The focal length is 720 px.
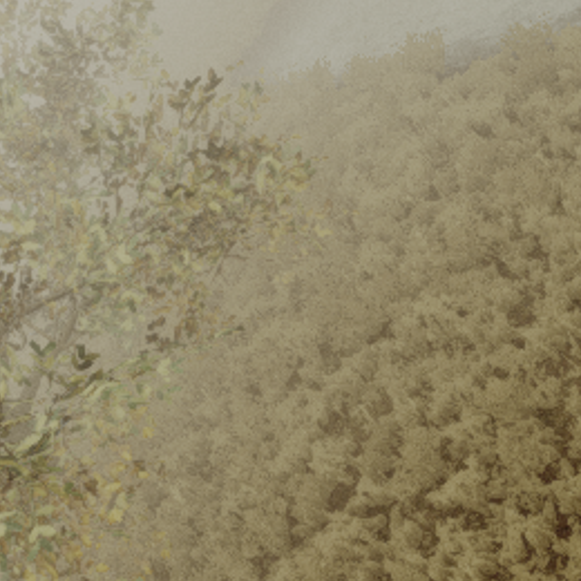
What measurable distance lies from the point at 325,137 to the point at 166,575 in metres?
8.63

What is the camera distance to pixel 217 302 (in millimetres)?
12905

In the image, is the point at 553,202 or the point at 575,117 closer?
the point at 553,202

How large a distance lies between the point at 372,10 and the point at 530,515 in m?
14.5

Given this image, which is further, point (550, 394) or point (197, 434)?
point (197, 434)

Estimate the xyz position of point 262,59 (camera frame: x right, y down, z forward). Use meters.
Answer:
(-0.96, -6.47, 20.88)

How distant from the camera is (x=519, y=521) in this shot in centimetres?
686

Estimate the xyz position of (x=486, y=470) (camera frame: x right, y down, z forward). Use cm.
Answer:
(192, 186, 757)

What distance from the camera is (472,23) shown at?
47.8 feet

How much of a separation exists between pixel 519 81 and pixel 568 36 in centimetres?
84

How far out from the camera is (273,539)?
8249mm

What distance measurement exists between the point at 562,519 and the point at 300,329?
4329 millimetres

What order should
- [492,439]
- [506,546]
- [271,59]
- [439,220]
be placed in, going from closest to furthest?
[506,546] → [492,439] → [439,220] → [271,59]

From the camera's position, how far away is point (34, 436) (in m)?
5.00

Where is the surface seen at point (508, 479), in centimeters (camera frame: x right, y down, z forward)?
(202, 183, 714)

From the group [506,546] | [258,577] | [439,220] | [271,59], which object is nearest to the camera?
[506,546]

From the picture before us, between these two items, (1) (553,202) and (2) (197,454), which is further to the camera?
(2) (197,454)

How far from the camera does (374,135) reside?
13.2m

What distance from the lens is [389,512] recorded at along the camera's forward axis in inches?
313

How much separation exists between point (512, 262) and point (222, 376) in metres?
4.39

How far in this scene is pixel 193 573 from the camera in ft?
29.3

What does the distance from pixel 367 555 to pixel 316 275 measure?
4929 millimetres

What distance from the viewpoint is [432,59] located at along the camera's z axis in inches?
535
